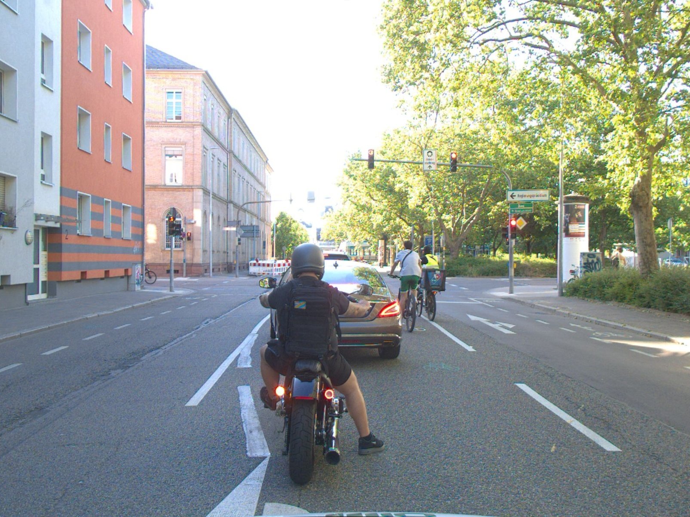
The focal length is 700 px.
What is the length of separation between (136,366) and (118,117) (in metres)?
19.7

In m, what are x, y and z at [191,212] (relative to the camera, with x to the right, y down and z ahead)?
(-10.62, -3.07, 48.12)

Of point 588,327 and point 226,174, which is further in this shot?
point 226,174

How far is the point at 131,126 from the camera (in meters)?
29.3

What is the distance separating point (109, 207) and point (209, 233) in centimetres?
2465

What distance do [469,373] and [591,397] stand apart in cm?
187

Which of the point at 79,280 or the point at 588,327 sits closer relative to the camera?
the point at 588,327

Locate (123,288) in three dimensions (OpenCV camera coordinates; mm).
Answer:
(-9165, 1173, 28823)

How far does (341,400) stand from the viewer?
464cm

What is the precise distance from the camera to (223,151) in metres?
58.0

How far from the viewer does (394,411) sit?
7012 mm

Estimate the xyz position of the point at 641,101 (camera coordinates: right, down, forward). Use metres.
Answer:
(7.52, -3.80, 17.67)

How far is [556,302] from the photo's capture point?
23.5 m

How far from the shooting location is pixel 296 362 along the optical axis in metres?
4.87

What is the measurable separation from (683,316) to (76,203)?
18.5 meters

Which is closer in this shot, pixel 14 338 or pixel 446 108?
pixel 14 338

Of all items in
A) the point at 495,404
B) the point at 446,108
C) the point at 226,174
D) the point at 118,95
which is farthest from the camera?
the point at 226,174

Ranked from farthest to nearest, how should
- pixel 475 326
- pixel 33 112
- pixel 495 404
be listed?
pixel 33 112
pixel 475 326
pixel 495 404

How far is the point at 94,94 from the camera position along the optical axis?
24691 mm

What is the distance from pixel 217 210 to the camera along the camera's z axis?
55136 millimetres

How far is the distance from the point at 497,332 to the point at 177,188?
3701cm

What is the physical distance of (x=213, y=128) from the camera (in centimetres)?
5358

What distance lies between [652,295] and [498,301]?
6644 millimetres
